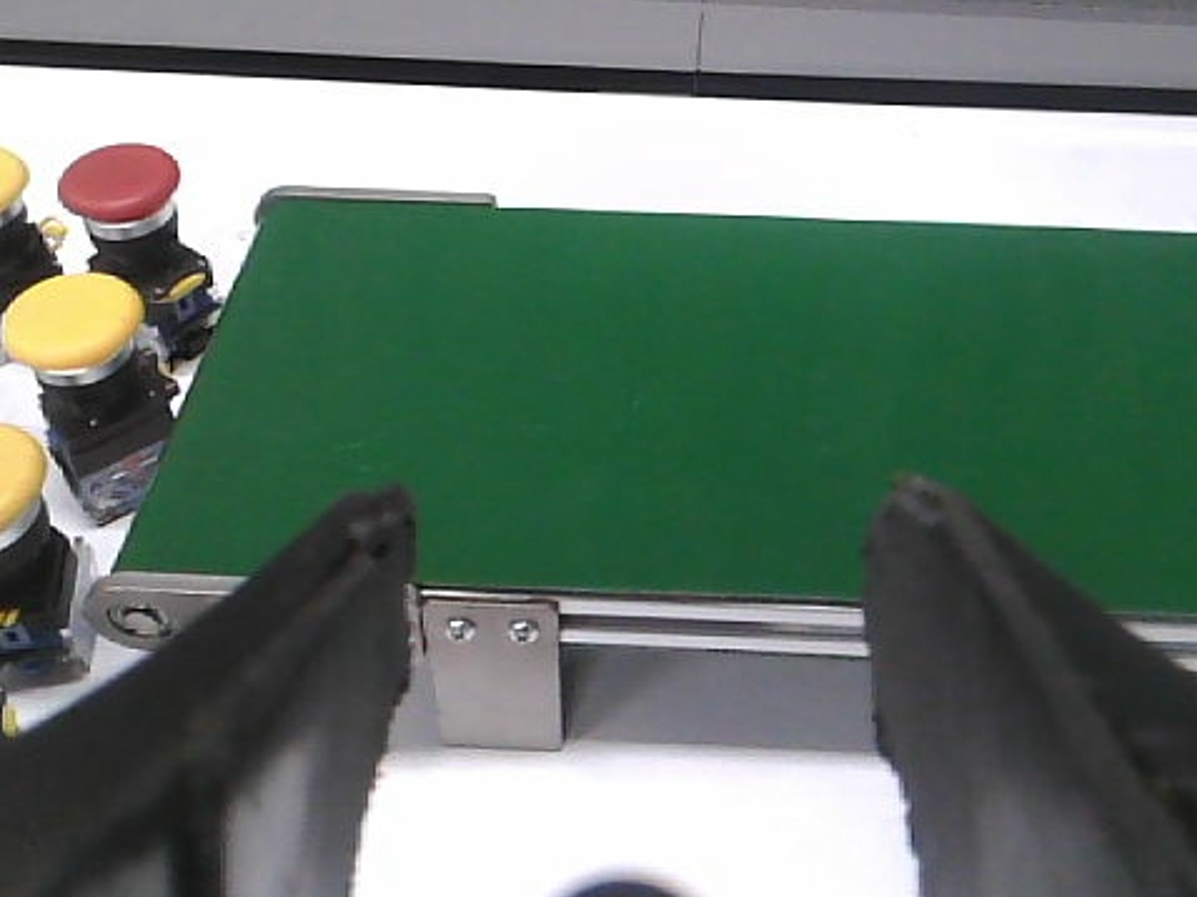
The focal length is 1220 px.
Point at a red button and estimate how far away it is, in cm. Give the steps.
Pixel: (121, 184)
Endpoints: (61, 182), (179, 182)
Size in the image = 179 - 61 = 118 px
Physical size ≈ 3.7 cm
Depth = focal length · physical size / size in the image = 1220 · 3.7 / 118 = 38.3 cm
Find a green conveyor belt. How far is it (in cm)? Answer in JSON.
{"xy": [637, 404], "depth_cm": 34.5}
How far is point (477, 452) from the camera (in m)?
0.331
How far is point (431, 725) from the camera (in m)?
0.345
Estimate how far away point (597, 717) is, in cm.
34.7
